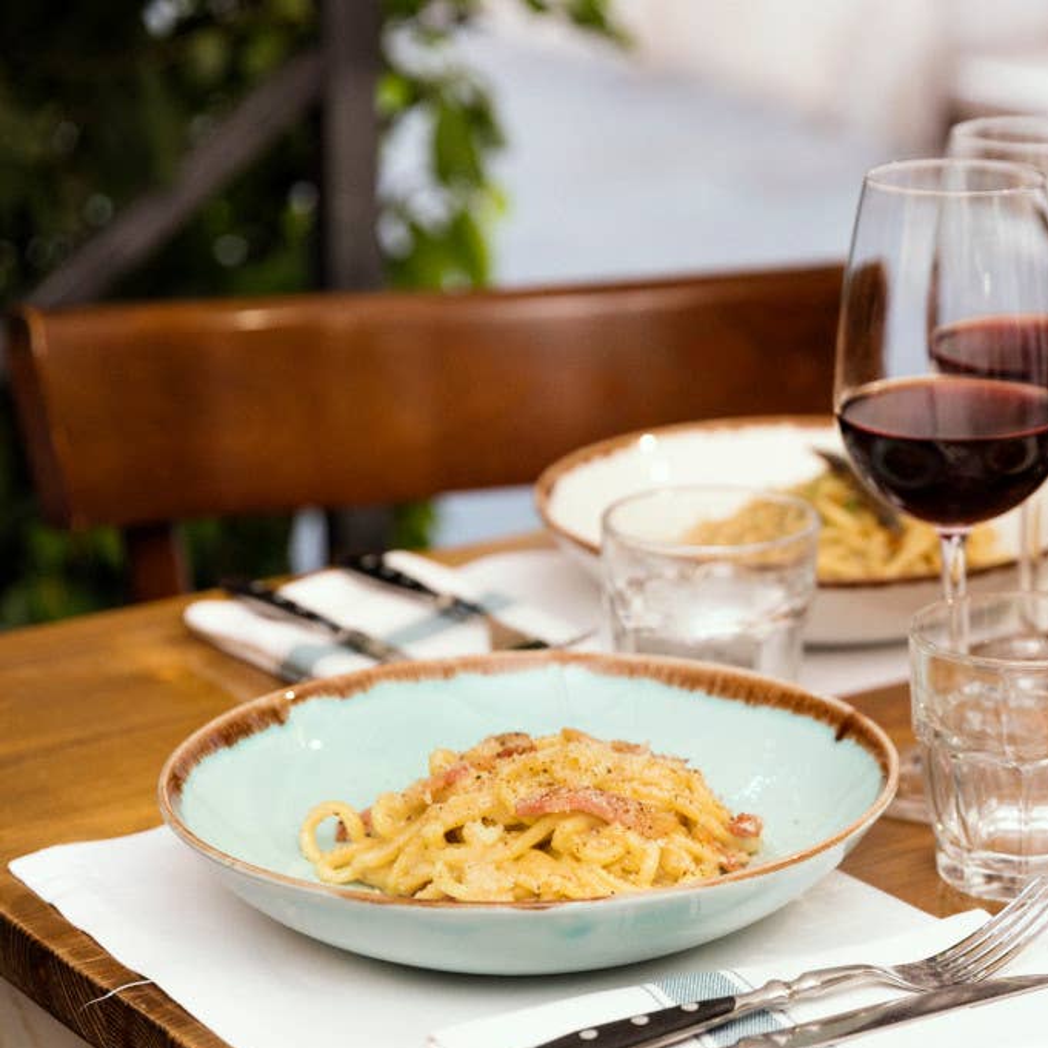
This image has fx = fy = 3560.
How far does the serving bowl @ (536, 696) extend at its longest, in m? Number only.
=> 0.267
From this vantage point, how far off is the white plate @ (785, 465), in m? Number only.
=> 1.720
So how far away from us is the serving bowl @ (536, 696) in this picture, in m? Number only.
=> 1.361
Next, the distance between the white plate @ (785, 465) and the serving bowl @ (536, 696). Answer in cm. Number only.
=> 38.3
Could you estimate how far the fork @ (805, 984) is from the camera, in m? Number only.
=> 1.144
